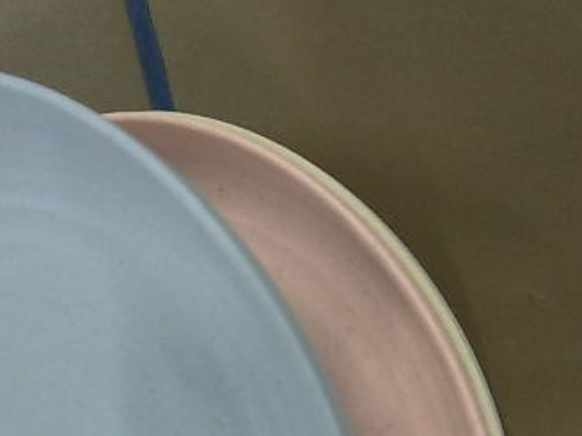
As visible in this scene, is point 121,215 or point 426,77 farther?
point 426,77

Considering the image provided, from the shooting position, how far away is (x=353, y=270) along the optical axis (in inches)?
8.80

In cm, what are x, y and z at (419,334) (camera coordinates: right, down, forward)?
(3.4, 3.1, 21.5)

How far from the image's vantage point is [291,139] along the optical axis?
25.4 cm

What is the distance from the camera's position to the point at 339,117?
0.802 feet

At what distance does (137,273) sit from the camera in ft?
0.64

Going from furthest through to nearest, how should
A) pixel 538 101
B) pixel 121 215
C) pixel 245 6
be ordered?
1. pixel 245 6
2. pixel 538 101
3. pixel 121 215

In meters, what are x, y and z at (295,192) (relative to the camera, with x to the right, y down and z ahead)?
(0.001, -0.007, 0.227)

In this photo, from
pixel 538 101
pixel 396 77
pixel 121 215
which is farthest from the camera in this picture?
pixel 396 77

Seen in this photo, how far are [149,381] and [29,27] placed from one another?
17.2 centimetres

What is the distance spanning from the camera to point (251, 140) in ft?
0.76

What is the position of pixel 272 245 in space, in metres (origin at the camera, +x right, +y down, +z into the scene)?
(-0.005, 0.008, 0.239)

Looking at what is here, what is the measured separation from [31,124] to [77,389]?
0.06 meters

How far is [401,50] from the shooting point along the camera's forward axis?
0.23m

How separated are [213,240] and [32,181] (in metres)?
0.05

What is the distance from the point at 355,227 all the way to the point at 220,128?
0.164 feet

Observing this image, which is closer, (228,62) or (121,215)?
(121,215)

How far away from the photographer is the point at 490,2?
218 mm

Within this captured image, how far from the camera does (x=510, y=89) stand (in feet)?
0.71

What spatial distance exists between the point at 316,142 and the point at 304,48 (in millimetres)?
29

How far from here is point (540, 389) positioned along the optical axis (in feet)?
0.72

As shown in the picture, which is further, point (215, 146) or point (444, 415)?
point (215, 146)

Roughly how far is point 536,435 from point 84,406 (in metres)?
0.12
